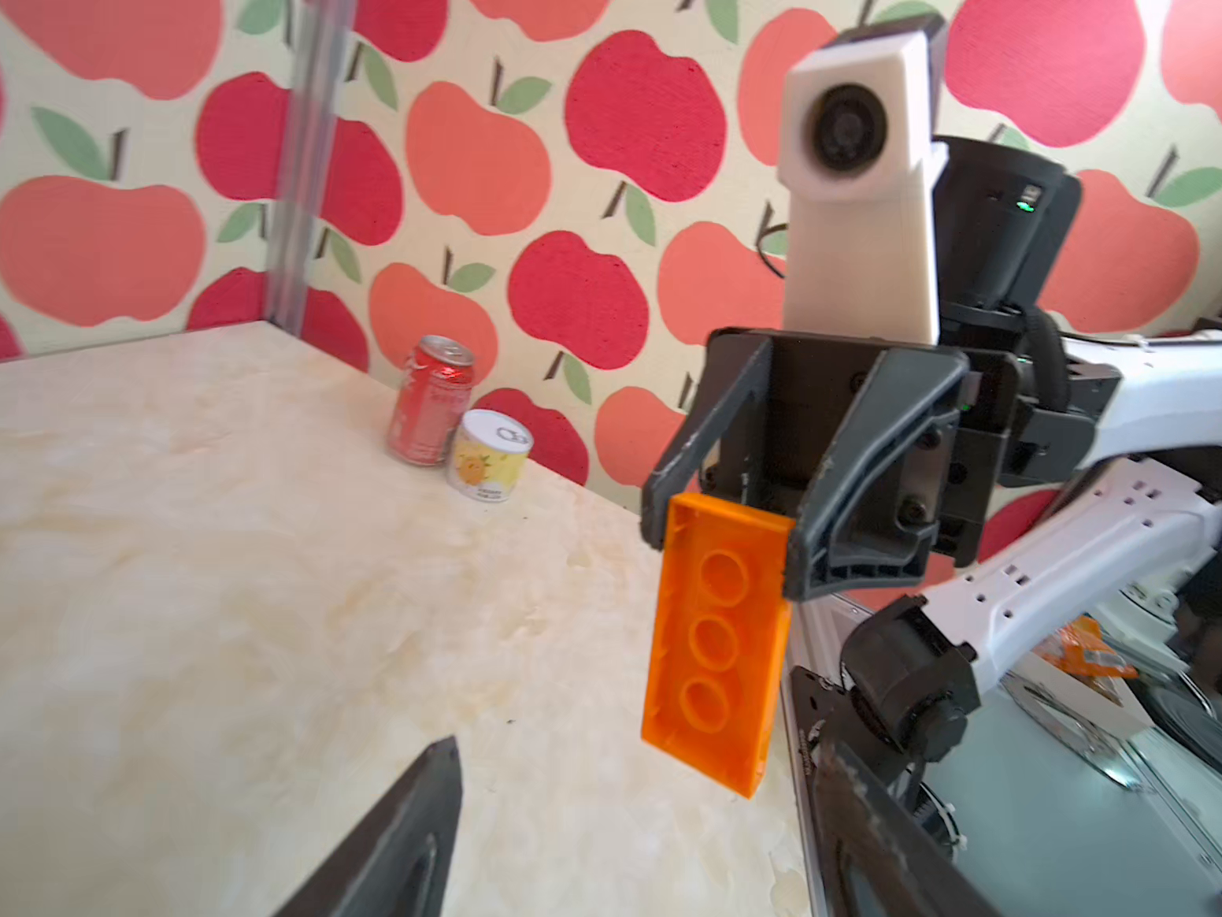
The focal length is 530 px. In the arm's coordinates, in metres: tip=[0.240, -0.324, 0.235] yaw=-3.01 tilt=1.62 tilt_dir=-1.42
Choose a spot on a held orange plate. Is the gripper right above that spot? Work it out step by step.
Held orange plate: pixel (717, 647)
Where the gripper would land: below the image
Offset right in the image ≈ 0.015 m
Offset up in the image ≈ 0.025 m
Image right, in the arm's axes = (cos(yaw), sin(yaw)) = (cos(-3.01), sin(-3.01)) = (-0.991, -0.131)
Image up, in the arm's axes = (-sin(yaw), cos(yaw)) = (0.131, -0.991)
Move = offset right × image right + offset up × image up = 0.015 × (-0.991, -0.131) + 0.025 × (0.131, -0.991) = (-0.012, -0.027) m
Target = tip + move = (0.240, -0.324) + (-0.012, -0.027) = (0.228, -0.351) m
Distance to move = √((-0.012)² + (-0.027)²) = 0.030 m
Lined up (within 0.02 m)? 0.030 ≥ 0.02, so no
